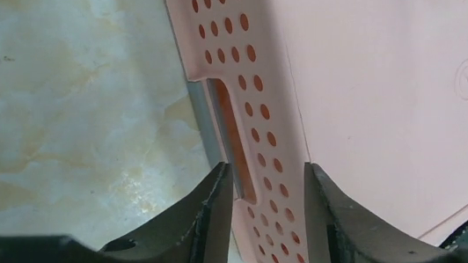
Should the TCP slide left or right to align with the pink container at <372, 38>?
right
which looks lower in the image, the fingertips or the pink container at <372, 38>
the fingertips
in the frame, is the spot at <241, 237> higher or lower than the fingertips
lower
